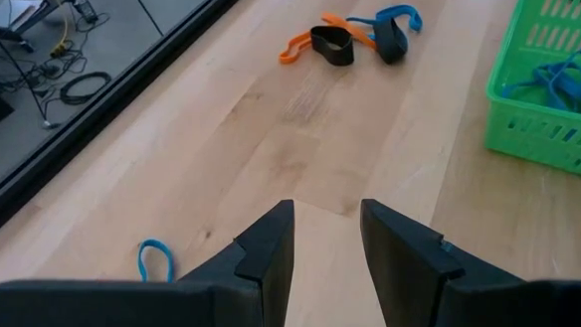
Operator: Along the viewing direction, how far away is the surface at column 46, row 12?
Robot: 234.3 cm.
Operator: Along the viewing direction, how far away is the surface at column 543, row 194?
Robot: 19.9 cm.
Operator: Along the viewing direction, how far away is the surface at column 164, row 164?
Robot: 27.3 cm.
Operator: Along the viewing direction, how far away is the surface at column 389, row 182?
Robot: 22.5 cm.
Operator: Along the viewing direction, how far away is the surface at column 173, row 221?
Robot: 23.8 cm.
